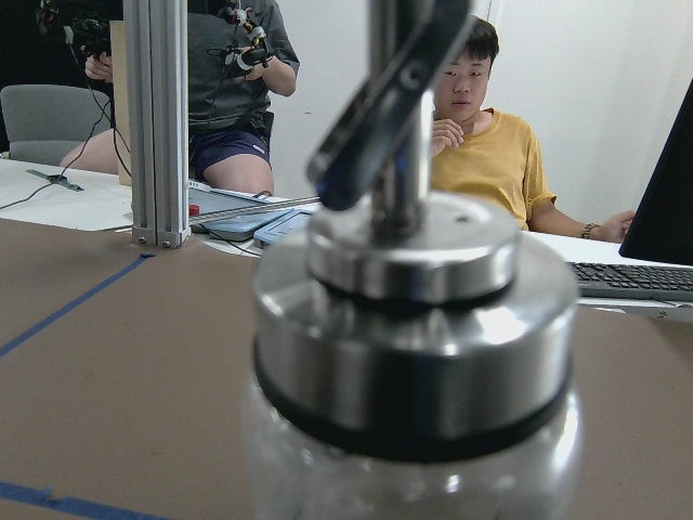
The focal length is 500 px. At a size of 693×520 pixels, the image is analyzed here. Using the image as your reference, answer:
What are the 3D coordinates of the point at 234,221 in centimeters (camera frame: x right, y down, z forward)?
(-22.7, -7.4, 100.1)

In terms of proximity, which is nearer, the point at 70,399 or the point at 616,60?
the point at 70,399

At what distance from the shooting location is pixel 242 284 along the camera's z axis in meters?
0.572

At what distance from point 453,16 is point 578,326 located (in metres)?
0.485

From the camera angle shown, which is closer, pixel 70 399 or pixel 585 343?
pixel 70 399

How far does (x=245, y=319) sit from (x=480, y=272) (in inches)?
13.59

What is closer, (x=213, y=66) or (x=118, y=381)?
(x=118, y=381)

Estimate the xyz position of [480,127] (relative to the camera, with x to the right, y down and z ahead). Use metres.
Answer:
(0.391, -0.387, 1.480)

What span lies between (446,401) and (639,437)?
290 millimetres

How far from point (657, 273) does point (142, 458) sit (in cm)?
103.1

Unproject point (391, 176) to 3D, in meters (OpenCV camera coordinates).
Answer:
(0.017, -0.032, 0.192)

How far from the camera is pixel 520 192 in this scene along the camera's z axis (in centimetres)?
145.8

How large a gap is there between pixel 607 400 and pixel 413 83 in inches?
15.00

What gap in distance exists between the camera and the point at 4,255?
57.7cm

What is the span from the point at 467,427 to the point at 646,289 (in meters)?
0.875

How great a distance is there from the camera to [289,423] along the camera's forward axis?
20.9cm

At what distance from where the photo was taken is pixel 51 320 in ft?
1.502

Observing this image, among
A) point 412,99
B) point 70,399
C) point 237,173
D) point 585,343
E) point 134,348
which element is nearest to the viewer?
point 412,99

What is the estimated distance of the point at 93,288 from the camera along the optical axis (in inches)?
20.57

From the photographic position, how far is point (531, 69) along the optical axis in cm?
225.3

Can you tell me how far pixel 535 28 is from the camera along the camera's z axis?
7.213 ft

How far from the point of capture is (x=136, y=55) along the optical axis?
1.831 feet

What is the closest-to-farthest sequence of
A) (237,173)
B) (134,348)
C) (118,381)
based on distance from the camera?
1. (118,381)
2. (134,348)
3. (237,173)
